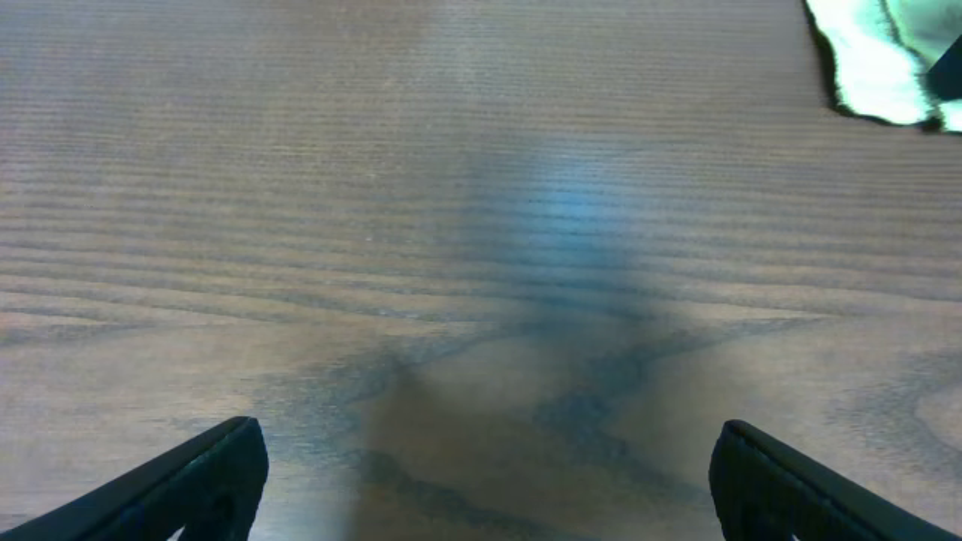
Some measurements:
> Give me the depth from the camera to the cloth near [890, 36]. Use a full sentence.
The cloth near [890, 36] is at a depth of 249 mm.
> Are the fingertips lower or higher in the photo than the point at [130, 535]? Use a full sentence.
The fingertips are higher in the photo.
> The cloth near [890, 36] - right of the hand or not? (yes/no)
Yes.
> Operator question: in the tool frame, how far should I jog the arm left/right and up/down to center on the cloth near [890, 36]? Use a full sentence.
In the end effector's frame, pointing the fingers straight at the cloth near [890, 36] calls for a shift of 209 mm to the right and 71 mm up.
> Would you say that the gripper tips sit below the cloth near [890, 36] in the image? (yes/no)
Yes.
